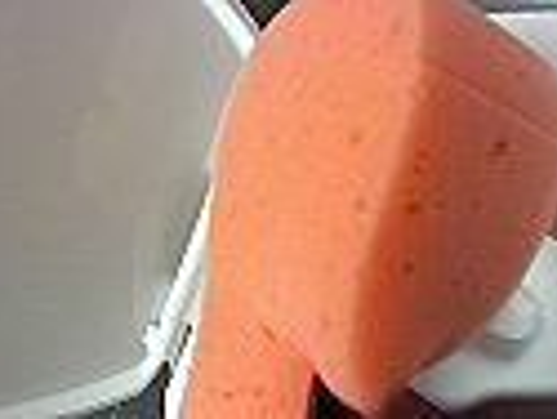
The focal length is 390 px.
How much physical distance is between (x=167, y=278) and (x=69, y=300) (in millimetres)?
74

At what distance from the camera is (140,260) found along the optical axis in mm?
308

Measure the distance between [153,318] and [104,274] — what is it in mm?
59

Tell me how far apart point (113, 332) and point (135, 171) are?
0.14m

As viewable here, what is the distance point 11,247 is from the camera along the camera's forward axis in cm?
26.3

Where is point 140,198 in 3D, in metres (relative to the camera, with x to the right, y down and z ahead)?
(-0.102, -0.008, 0.289)

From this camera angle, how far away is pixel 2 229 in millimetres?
256

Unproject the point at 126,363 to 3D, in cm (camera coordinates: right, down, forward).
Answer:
(-13.0, 13.3, 33.3)

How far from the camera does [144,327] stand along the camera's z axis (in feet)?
1.08

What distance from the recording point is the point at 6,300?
0.28 metres

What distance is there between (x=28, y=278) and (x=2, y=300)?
0.078ft

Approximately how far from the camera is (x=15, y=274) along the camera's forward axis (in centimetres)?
27.1

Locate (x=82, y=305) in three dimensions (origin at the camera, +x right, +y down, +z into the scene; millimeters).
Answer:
(-152, 75, 301)

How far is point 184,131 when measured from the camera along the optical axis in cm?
28.3

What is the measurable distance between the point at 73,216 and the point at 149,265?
6.9 cm

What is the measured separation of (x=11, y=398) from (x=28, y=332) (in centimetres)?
5.9

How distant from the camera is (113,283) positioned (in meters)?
0.30

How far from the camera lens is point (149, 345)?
13.01 inches
